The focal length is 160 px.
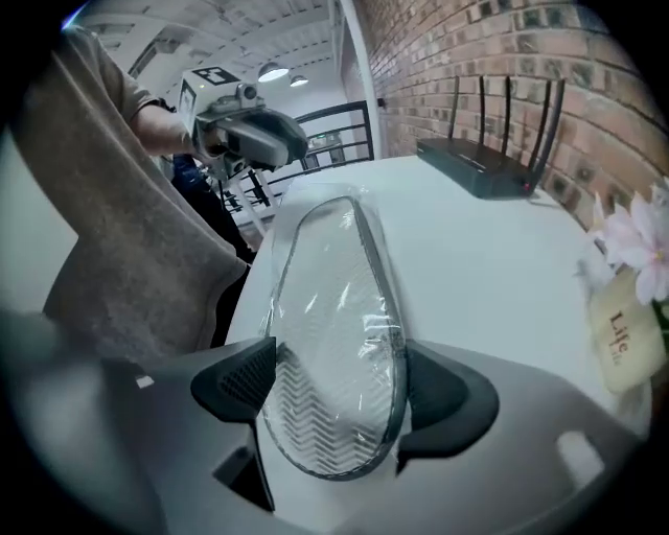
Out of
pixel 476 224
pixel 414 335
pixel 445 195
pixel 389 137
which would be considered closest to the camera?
pixel 414 335

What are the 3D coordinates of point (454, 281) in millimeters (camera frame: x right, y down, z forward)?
(112, 19, 130)

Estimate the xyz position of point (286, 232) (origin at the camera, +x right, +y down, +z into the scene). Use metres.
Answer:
(-0.077, -0.045, 0.232)

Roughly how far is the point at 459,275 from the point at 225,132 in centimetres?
28.8

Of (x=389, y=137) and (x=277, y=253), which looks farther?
(x=389, y=137)

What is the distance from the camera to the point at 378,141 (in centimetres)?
124.6

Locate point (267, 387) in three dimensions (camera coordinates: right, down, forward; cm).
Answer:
(-4.1, 7.3, 7.2)

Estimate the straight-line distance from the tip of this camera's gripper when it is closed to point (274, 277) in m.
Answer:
0.107

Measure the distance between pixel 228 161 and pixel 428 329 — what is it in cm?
30.3

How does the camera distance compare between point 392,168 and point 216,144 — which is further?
point 392,168

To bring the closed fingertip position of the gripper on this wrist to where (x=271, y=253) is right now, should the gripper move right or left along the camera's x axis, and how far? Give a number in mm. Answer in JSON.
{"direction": "left", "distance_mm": 88}

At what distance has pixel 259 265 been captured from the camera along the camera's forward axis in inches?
8.08

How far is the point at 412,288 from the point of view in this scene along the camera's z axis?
0.137 m

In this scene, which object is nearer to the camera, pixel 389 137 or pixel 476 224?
pixel 476 224

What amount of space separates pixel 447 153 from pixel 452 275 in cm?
26.0

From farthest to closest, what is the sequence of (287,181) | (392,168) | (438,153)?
1. (287,181)
2. (392,168)
3. (438,153)

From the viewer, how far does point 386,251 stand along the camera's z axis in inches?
6.59

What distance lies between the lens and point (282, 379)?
0.305ft

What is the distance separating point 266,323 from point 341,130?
1947 mm

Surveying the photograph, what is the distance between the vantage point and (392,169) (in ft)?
1.034

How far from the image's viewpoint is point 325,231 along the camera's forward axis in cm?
15.0

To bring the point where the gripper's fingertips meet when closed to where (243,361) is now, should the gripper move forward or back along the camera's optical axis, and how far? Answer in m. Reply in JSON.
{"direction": "back", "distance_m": 0.053}

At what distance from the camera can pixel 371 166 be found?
353 millimetres

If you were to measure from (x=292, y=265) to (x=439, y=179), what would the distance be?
0.307 meters

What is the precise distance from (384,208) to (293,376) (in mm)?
231

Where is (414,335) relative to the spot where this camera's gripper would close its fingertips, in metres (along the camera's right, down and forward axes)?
(0.069, 0.006, 0.005)

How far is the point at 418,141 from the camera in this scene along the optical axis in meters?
0.312
